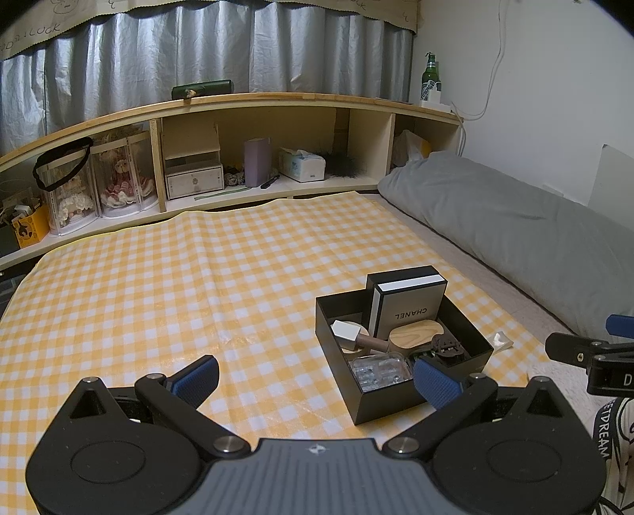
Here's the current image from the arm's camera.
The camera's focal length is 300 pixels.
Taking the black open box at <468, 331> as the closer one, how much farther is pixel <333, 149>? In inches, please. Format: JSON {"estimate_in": 27}
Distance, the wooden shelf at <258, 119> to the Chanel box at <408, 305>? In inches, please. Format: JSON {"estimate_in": 32}
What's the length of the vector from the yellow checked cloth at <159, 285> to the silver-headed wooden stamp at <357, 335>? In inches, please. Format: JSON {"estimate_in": 15}
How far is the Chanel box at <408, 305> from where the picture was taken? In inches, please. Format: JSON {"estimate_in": 16}
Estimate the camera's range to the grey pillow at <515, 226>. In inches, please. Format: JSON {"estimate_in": 23}
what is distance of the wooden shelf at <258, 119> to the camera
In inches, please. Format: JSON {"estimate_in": 34}
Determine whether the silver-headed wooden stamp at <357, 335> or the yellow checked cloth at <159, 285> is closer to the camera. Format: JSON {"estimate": "silver-headed wooden stamp"}
